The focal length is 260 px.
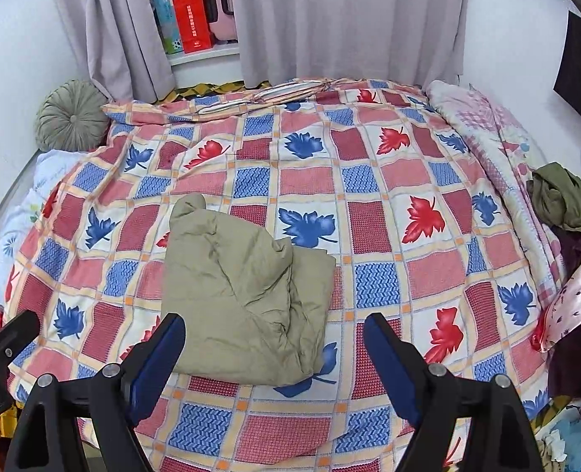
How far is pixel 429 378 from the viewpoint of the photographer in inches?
2.69

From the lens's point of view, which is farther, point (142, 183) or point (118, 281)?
point (142, 183)

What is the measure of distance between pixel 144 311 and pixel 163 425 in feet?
0.802

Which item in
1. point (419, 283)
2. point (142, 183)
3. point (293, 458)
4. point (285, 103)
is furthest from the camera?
point (285, 103)

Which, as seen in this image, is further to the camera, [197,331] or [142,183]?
[142,183]

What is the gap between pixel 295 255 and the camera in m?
0.451

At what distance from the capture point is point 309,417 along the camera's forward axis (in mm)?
356

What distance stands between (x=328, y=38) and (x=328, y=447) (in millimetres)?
1227

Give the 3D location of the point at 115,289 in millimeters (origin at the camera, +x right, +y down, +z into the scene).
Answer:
(-408, 121, 495)

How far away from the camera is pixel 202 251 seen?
42.9 cm

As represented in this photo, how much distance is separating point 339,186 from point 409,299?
13.20 inches

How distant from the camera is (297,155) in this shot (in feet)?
2.341

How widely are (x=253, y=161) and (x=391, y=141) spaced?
435 mm

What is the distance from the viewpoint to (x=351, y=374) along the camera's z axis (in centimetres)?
40.4

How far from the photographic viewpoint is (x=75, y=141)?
726mm

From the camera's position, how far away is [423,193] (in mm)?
620

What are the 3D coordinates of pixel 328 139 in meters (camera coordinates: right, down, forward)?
(0.120, -0.298, 0.759)

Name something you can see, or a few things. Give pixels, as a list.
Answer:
- pink patterned blanket [491, 130]
